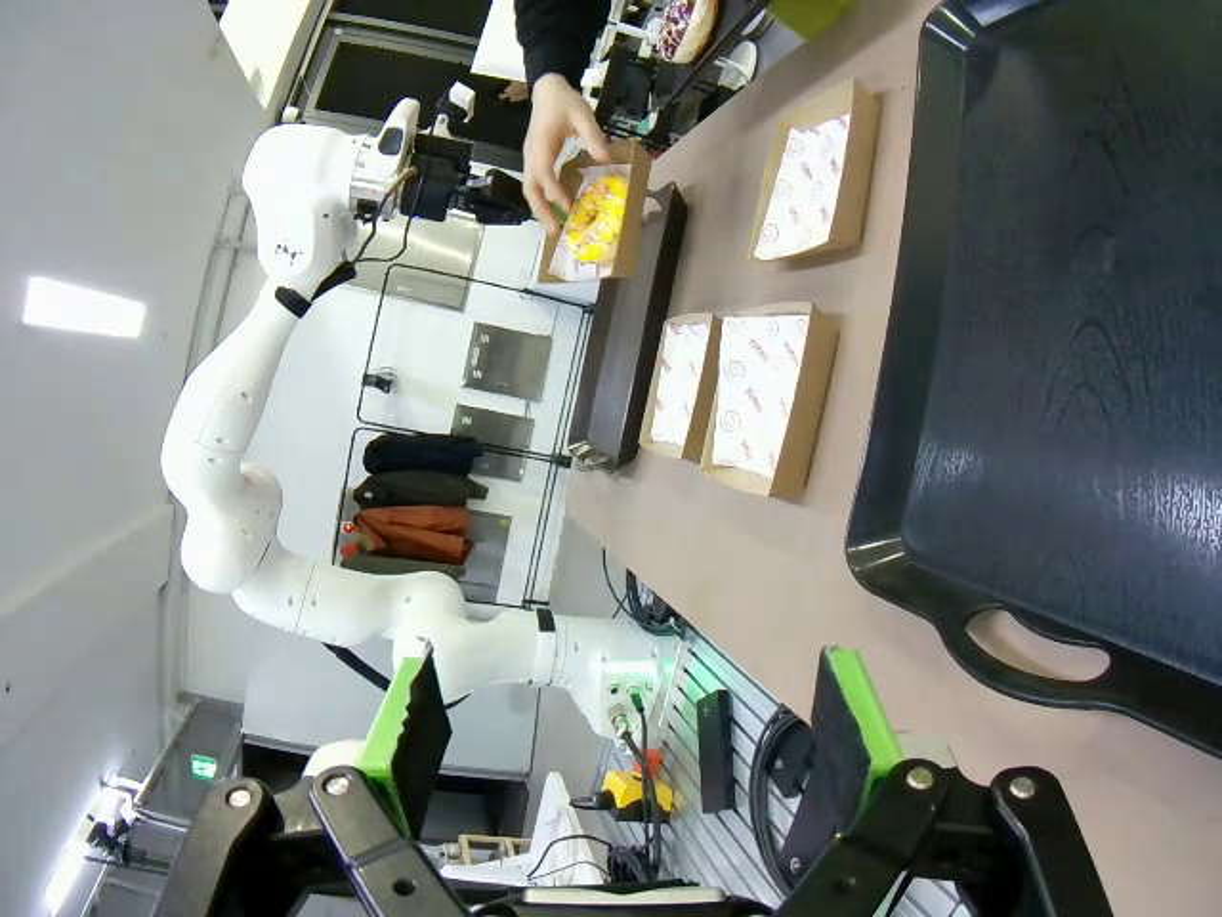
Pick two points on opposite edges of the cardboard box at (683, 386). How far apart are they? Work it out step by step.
Real size ≈ 15.0 cm
Edge pixels: (669, 455), (698, 314)
Size in the image = sqrt((698 - 669)^2 + (455 - 314)^2) = 144 px
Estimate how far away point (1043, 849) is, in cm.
7.2
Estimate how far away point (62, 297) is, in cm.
185.3
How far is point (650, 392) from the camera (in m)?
0.849
